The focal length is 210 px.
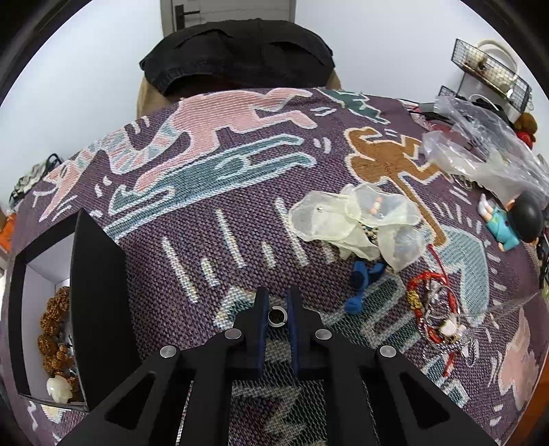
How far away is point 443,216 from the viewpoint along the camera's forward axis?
172 millimetres

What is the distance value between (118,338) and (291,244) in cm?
13.1

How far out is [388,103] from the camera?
0.312 m

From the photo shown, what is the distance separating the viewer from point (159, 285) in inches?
5.05

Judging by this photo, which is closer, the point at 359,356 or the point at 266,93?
the point at 359,356

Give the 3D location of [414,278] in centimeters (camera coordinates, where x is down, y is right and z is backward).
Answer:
(3.0, 10.4, -13.2)

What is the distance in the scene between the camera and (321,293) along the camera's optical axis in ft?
0.430

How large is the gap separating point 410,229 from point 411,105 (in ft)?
1.388

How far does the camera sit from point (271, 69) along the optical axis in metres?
0.360

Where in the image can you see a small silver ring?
(276, 315)

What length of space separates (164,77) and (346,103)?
1.155 feet

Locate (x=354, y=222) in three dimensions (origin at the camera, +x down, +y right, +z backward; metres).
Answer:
(-0.011, 0.052, -0.135)

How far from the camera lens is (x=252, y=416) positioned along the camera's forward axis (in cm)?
8.8

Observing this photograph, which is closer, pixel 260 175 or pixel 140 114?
pixel 260 175

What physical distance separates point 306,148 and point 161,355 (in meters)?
0.221

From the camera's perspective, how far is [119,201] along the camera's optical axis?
16.9cm

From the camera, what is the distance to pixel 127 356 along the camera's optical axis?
87mm

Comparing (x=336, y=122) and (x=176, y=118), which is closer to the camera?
(x=176, y=118)
